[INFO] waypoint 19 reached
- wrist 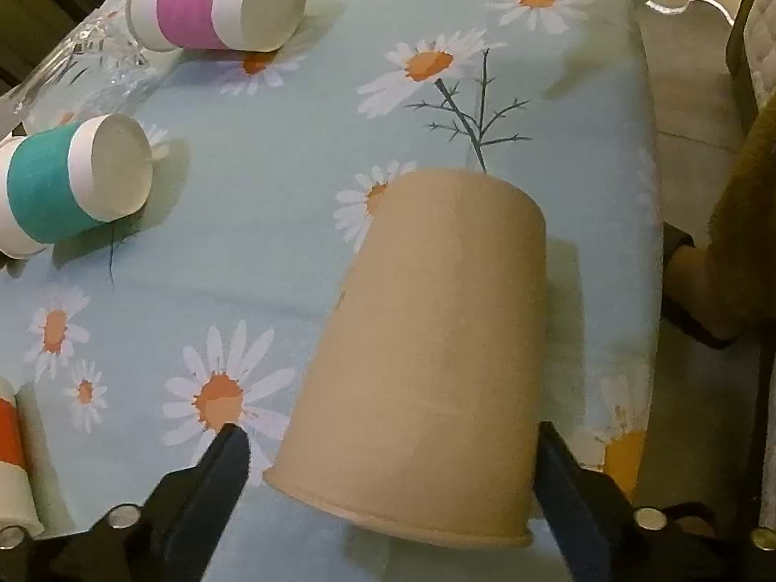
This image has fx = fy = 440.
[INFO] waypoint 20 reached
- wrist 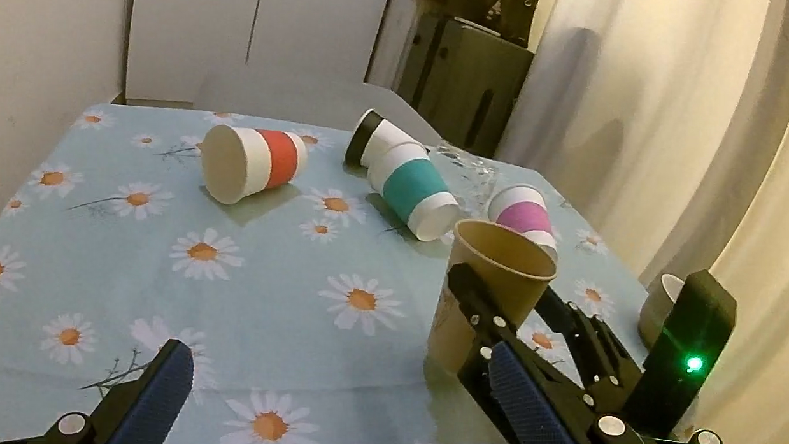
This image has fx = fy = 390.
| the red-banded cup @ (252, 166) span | 10.6 cm |
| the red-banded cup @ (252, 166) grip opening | 6.0 cm |
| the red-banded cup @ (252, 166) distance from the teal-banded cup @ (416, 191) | 15.8 cm |
